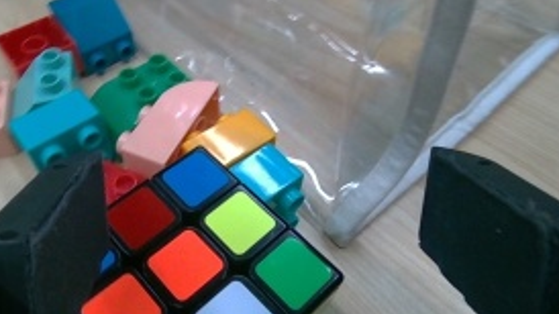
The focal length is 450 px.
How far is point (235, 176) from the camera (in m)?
0.148
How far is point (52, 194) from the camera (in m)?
0.075
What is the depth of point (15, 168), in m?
0.201
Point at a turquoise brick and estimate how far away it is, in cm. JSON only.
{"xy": [60, 129], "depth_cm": 17.3}
